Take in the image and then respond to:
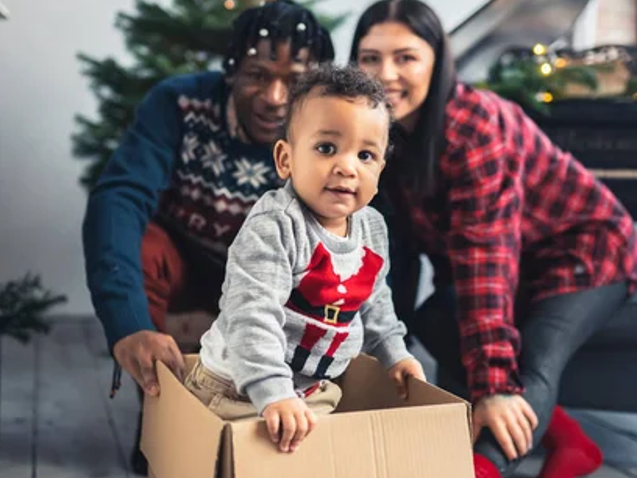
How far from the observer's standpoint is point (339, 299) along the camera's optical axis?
1.16 metres

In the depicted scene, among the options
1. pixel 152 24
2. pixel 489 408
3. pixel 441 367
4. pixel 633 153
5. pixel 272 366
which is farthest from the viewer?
pixel 152 24

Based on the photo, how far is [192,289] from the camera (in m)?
1.99

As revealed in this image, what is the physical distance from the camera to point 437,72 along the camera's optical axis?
171 centimetres

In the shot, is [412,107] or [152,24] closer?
[412,107]

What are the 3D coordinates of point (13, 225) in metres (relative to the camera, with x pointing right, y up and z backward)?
(-1.25, 0.05, -3.94)

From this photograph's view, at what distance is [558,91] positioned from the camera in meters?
2.60

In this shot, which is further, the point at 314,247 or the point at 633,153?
the point at 633,153

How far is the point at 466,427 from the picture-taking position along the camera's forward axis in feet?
3.56

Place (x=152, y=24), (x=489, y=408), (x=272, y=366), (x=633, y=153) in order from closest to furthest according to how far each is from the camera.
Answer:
1. (x=272, y=366)
2. (x=489, y=408)
3. (x=633, y=153)
4. (x=152, y=24)

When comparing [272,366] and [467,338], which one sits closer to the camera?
[272,366]

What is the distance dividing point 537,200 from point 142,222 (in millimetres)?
800

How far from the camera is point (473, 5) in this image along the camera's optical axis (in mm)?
4345

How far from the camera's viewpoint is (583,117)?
2.54 meters

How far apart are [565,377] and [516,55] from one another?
4.19 ft

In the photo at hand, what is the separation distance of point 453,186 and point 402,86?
7.9 inches

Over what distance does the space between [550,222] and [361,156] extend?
89cm

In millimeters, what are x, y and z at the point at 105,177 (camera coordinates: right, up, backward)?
(-381, 111, -1714)

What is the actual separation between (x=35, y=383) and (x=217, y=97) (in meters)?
1.37

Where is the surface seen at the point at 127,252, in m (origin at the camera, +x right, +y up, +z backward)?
(-0.31, -0.02, -1.55)

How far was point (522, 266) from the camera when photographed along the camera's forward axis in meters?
2.00

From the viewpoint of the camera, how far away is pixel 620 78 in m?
2.75

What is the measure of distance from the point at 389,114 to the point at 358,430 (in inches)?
15.8
